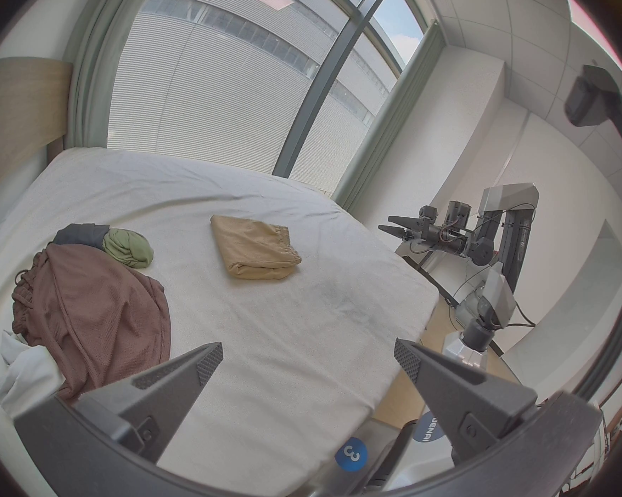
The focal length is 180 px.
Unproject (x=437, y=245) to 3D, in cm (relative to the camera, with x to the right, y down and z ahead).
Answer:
(28.6, -0.8, 36.5)

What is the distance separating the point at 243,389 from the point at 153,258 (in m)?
0.350

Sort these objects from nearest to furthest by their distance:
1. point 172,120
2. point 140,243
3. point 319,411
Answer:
point 319,411, point 140,243, point 172,120

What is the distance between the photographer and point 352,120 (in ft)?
5.215

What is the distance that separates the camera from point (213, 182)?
81.2 centimetres

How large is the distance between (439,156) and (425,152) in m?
0.157

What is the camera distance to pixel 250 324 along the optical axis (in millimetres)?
356

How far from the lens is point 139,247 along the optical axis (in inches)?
11.99

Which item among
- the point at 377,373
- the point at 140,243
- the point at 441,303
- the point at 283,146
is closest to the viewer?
the point at 140,243

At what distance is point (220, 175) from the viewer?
93.7 centimetres

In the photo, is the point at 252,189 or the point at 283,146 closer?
the point at 252,189

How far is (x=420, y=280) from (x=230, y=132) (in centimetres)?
166.1

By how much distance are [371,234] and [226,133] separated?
1.307 metres

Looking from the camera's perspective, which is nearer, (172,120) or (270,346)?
(270,346)

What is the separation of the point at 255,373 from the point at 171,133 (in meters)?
1.405

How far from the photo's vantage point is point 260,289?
44.6cm

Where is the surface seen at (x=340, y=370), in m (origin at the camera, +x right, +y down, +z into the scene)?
(0.067, 0.270, 0.355)

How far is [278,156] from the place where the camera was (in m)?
1.527

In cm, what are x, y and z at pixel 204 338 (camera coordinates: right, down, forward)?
(-19.4, 16.5, 28.2)

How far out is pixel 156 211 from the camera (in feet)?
1.506

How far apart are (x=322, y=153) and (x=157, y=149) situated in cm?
139.0

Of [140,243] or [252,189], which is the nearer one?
[140,243]

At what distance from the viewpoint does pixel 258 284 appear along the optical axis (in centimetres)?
45.8
